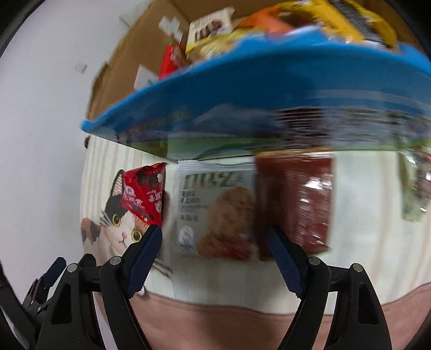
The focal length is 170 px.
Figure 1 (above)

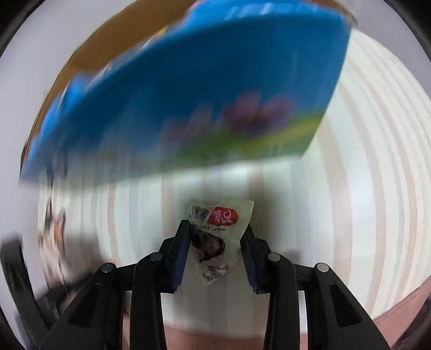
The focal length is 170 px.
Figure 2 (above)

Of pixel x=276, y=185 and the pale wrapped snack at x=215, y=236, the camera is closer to the pale wrapped snack at x=215, y=236.
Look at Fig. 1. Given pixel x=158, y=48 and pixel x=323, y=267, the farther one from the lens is pixel x=158, y=48.
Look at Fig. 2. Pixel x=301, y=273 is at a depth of 6.6 centimeters.
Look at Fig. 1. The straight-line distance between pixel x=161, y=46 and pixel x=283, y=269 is 28.6 centimeters.
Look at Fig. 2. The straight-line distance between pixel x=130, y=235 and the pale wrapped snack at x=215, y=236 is 11.2 centimeters.
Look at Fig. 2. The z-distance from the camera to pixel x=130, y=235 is 16.2 centimeters.
